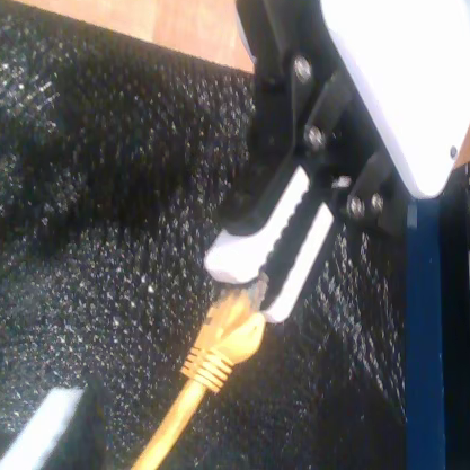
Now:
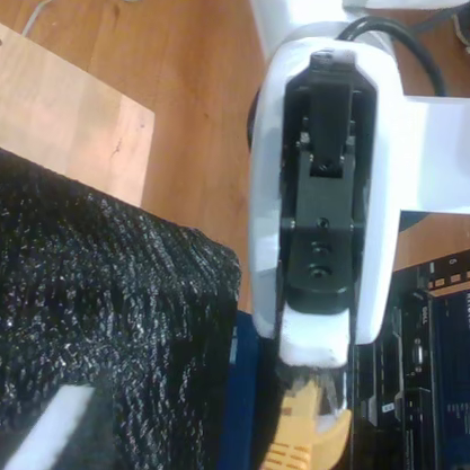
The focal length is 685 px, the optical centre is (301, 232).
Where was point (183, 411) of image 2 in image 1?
[366, 270]
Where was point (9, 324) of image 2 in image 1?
[201, 201]
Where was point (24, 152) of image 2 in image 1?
[196, 55]
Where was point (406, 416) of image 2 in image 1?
out of view
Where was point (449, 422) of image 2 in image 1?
out of view
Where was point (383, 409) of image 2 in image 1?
out of view
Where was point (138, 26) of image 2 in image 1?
out of view
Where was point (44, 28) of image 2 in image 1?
out of view
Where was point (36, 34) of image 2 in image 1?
out of view
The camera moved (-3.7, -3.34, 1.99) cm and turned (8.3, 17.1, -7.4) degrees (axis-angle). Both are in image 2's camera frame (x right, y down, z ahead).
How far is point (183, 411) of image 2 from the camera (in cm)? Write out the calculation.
In image 1: (366, 270)
Lens distortion: small
Without the rotation = (366, 270) rotated by (-8.3, -17.1, 7.4) degrees = (146, 368)
Shift in y = 368 - 411 = -43 px
Pixels from centre = 368 - 232 = 136 px
Depth = (focal length * move down - pixels from centre * move ahead) / shift = (685 * (-3.34) - 136 * 1.99) / (-43) = (-2287.9 - 270.64) / (-43) = -2558.54 / (-43) = 59.5 cm
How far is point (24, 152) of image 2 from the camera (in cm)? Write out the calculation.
In image 1: (196, 55)
Lens distortion: small
Without the rotation = (196, 55) rotated by (-8.3, -17.1, 7.4) degrees = (-4, 121)
Shift in y = 121 - 152 = -31 px
Pixels from centre = 121 - 232 = -111 px
Depth = (focal length * move down - pixels from centre * move ahead) / shift = (685 * (-3.34) - (-111) * 1.99) / (-31) = (-2287.9 - (-220.89)) / (-31) = -2067.01 / (-31) = 66.7 cm
